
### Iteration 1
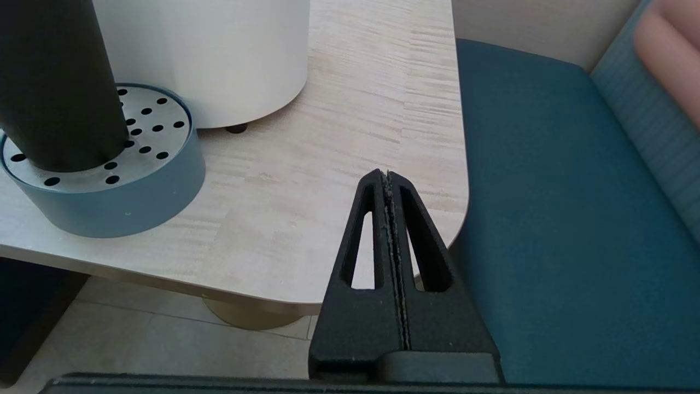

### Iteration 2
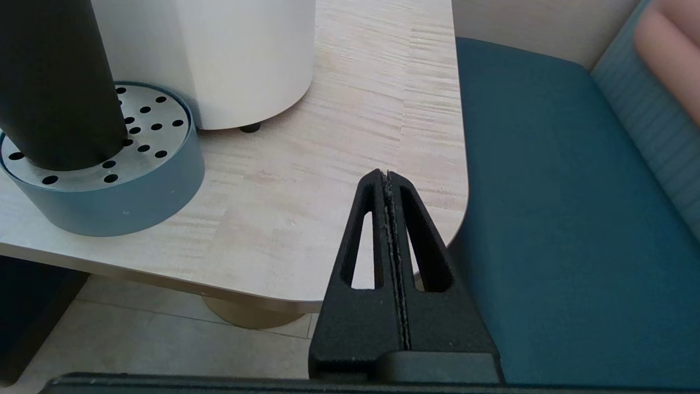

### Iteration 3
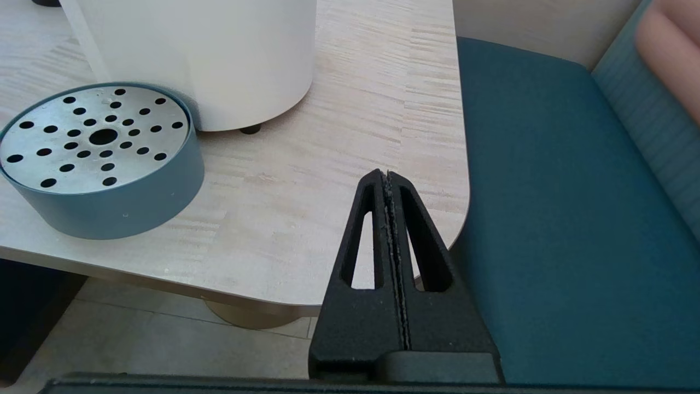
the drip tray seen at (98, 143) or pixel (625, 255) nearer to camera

the drip tray seen at (98, 143)

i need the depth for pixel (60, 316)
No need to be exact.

910 millimetres

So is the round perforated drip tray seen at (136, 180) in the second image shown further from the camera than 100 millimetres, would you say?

yes

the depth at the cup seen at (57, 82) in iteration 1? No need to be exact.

187 millimetres

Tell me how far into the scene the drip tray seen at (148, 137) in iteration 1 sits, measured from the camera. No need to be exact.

256 millimetres

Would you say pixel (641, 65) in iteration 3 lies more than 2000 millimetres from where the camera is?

no

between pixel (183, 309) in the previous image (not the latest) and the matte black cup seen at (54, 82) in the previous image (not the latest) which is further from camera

pixel (183, 309) in the previous image (not the latest)

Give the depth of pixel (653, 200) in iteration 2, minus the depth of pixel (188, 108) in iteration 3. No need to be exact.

504 millimetres

